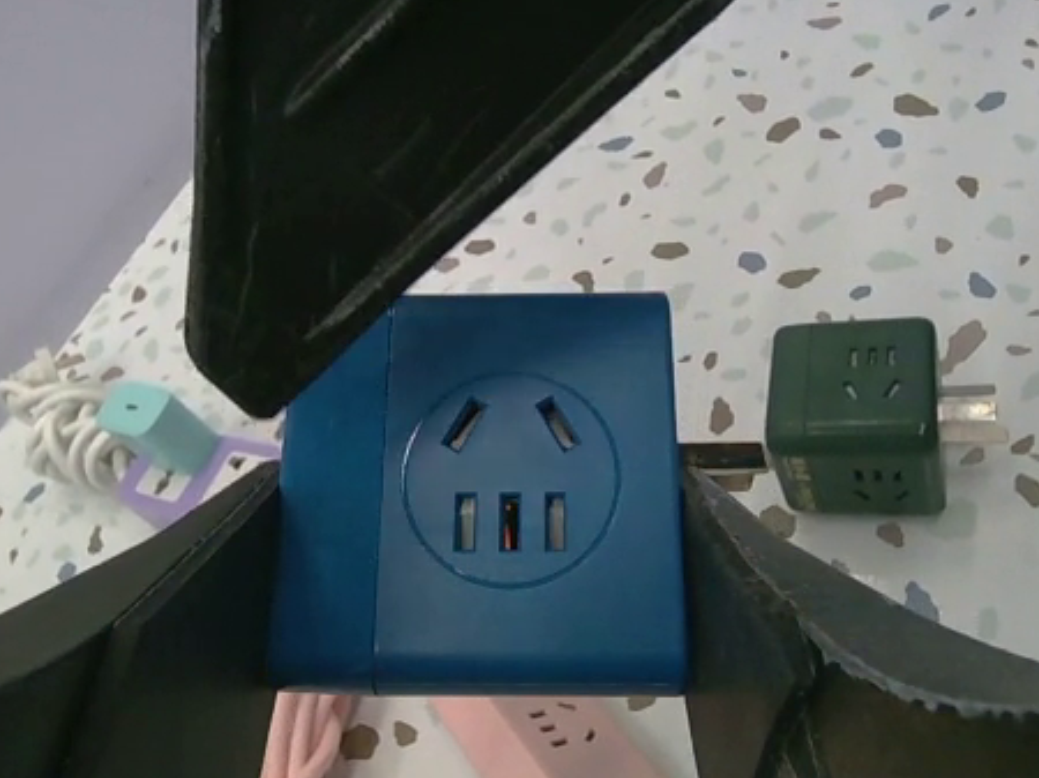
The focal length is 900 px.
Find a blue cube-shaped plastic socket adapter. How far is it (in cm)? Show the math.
Location: (483, 485)
Endpoints: (282, 494), (679, 494)
Span in the image = 679 - 282 = 397 px
Actual span ≈ 5.6 cm
Depth = focal length × actual span / span in the image = 900 × 5.6 / 397 = 12.7 cm
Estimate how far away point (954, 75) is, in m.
0.47
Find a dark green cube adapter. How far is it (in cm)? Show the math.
Location: (864, 419)
Endpoints: (767, 416), (993, 416)
Span in the image = 993 - 767 = 226 px
Actual span ≈ 8.3 cm
Depth = focal length × actual span / span in the image = 900 × 8.3 / 226 = 33.1 cm
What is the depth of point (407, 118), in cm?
10.6
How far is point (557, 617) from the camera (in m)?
0.12
